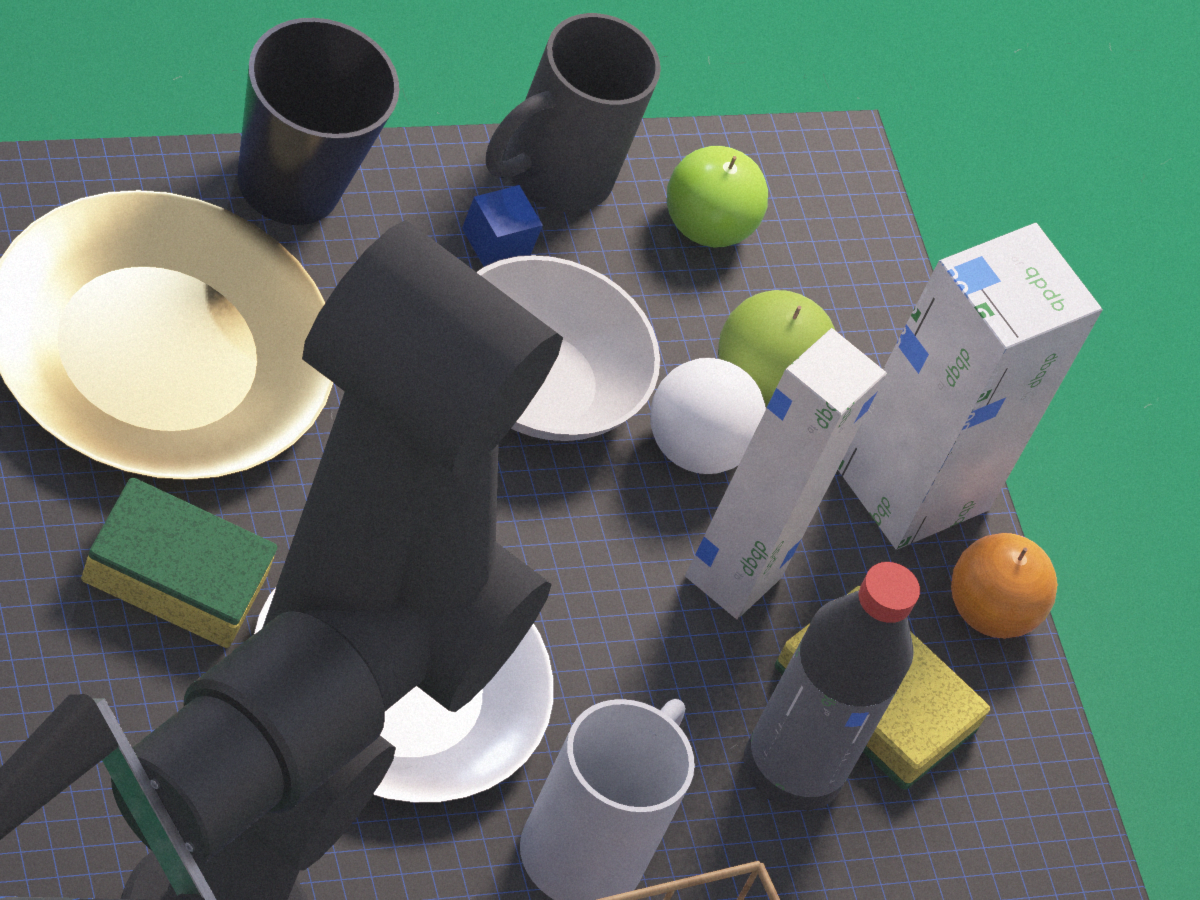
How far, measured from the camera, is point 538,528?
2820mm

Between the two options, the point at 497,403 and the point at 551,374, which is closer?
the point at 497,403

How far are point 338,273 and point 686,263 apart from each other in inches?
8.54

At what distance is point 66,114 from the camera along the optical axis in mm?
3752

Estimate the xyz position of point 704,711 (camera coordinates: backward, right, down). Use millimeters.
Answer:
(-2776, 59, 147)

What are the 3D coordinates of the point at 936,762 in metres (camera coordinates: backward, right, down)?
(-2.790, 0.190, 0.176)

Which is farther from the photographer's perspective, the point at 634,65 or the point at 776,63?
the point at 776,63

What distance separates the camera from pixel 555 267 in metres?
2.89

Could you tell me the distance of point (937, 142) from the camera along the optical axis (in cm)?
396.5

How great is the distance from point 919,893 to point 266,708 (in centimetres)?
61.5

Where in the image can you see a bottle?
(834,692)

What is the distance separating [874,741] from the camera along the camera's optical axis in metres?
2.77

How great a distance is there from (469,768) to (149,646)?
187 mm

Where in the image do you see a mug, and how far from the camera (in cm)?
(608, 800), 259.9 cm

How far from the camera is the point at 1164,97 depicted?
4.06m

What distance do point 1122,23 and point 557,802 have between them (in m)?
1.62

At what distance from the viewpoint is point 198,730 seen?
223.3cm

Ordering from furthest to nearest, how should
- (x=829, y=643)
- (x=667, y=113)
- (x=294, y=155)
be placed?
(x=667, y=113) → (x=294, y=155) → (x=829, y=643)

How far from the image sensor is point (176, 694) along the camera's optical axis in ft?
8.83
